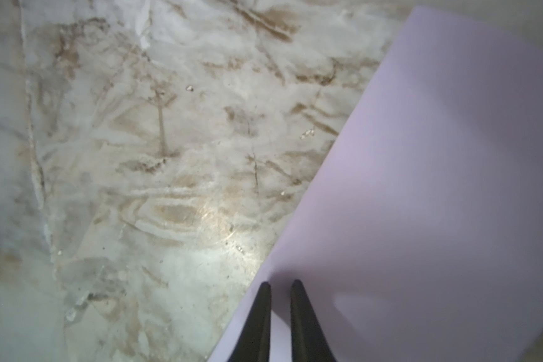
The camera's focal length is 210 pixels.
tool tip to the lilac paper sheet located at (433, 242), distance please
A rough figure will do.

7 centimeters away.

